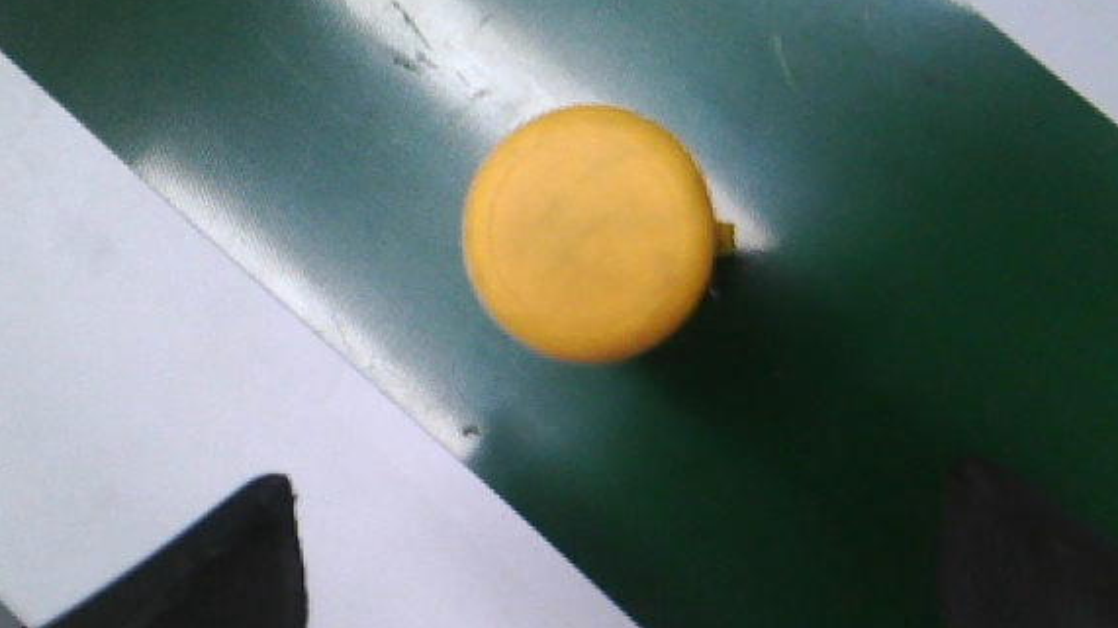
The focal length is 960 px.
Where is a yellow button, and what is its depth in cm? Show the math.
Pixel: (590, 233)
Endpoints: (501, 144), (681, 324)
Span in the image = √((681 − 501)² + (324 − 144)²) = 255 px
Real span ≈ 2.7 cm
Distance from the camera = focal length × real span / span in the image = 960 × 2.7 / 255 = 10.2 cm
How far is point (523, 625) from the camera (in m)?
0.288
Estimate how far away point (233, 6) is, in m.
0.225
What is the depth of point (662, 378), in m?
0.214
